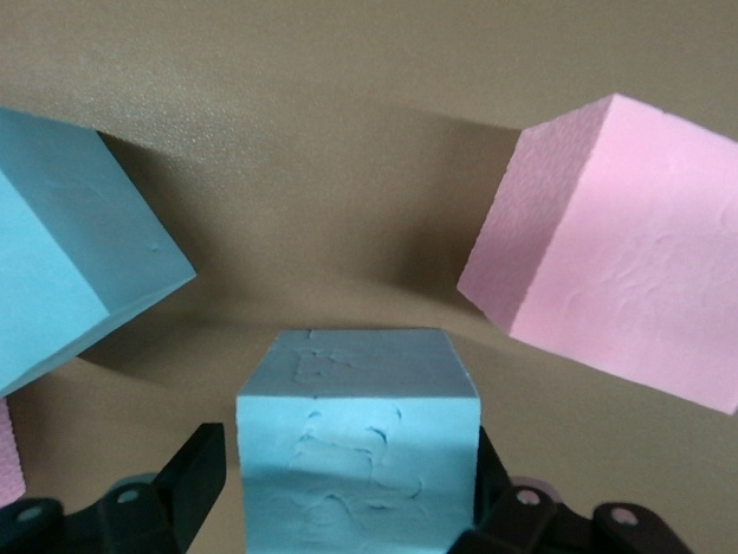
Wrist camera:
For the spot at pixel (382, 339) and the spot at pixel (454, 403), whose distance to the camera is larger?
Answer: Between the spot at pixel (382, 339) and the spot at pixel (454, 403), the one lying at greater depth is the spot at pixel (382, 339).
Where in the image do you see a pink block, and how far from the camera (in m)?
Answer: (628, 288), 0.107 m
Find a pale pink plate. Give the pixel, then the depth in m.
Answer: I can't answer that: there isn't a pale pink plate in the photo.
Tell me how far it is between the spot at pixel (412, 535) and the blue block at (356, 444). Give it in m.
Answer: The spot at pixel (412, 535) and the blue block at (356, 444) sit about 0.029 m from each other.
